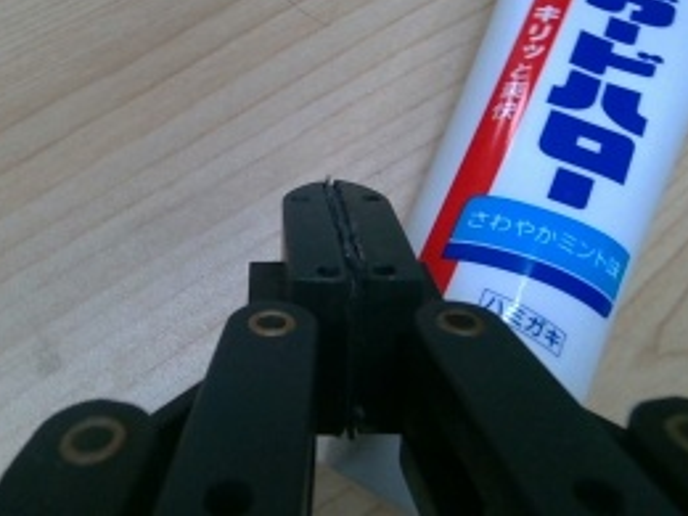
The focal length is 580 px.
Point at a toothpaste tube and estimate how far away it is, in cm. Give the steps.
Pixel: (615, 19)
Edges: (459, 108), (659, 192)
Apparent size = √((659 - 459)² + (192 - 108)²) = 217 px
True size ≈ 4.6 cm
Depth = focal length × true size / apparent size = 580 × 4.6 / 217 = 12.3 cm
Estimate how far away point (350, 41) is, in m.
0.156
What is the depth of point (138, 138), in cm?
14.8
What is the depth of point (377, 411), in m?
0.079
